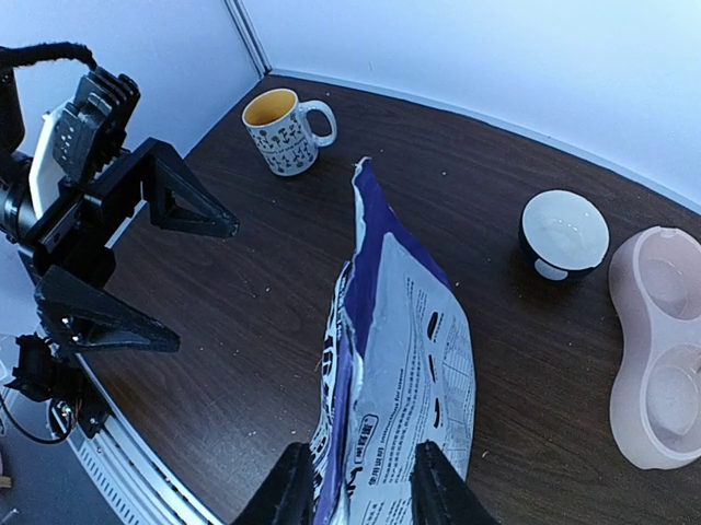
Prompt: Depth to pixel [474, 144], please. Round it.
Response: roughly 55 centimeters

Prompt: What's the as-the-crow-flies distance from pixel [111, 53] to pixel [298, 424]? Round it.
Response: roughly 69 centimeters

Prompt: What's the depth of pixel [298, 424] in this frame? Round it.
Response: roughly 40 centimeters

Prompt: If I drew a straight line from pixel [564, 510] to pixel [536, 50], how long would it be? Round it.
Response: roughly 59 centimeters

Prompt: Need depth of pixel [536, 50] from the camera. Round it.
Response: roughly 43 centimeters

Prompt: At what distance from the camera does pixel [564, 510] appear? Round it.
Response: roughly 29 centimeters

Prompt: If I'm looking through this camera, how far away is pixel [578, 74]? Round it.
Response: roughly 42 centimeters

